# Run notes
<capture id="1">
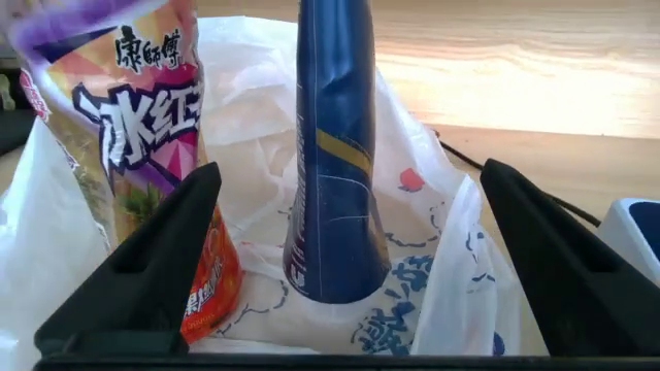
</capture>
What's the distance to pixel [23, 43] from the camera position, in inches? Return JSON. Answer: {"value_in": 3.9}
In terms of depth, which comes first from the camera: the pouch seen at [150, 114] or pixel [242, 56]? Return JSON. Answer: {"value": "pouch seen at [150, 114]"}
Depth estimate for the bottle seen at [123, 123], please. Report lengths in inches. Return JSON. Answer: {"value_in": 4.4}
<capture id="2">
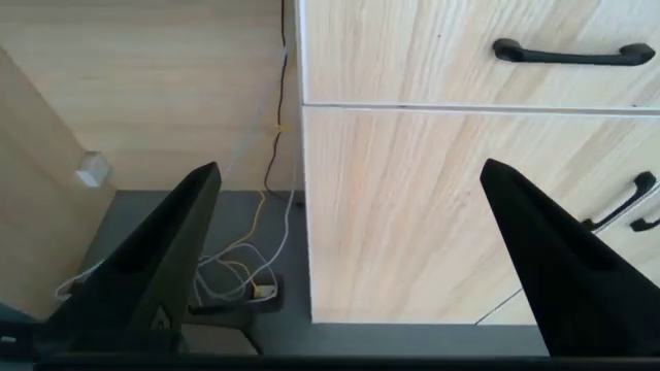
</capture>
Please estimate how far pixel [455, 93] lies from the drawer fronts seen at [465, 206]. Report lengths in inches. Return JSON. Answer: {"value_in": 10.3}
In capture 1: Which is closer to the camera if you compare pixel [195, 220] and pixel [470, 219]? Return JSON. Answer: {"value": "pixel [195, 220]"}
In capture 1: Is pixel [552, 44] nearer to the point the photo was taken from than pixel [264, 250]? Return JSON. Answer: {"value": false}
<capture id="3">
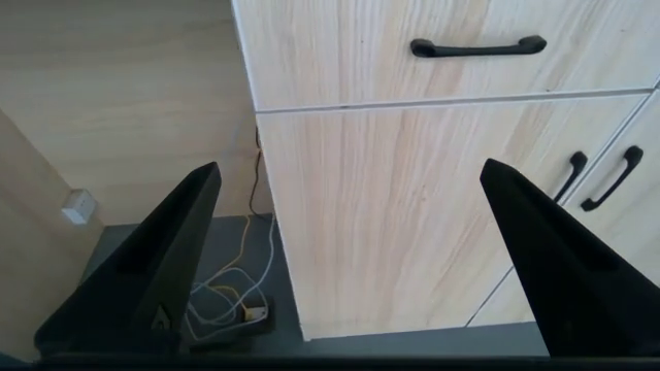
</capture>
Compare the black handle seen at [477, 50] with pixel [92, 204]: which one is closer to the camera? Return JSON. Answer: {"value": "black handle seen at [477, 50]"}
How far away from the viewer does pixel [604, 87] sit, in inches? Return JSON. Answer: {"value_in": 17.1}
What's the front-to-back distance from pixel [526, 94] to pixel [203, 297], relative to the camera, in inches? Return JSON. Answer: {"value_in": 24.8}
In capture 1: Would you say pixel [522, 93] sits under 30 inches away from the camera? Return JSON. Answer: {"value": true}
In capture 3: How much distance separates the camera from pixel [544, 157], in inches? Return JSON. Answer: {"value_in": 20.7}
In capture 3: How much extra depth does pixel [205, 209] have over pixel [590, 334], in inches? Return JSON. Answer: {"value_in": 1.5}
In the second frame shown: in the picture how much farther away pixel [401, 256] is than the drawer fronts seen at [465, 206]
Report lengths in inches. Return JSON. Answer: {"value_in": 5.6}
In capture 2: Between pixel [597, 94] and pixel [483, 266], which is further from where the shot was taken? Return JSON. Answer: {"value": "pixel [483, 266]"}
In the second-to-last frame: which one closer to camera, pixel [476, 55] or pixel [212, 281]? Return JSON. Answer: {"value": "pixel [476, 55]"}
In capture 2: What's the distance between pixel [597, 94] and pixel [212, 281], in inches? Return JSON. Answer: {"value_in": 39.8}
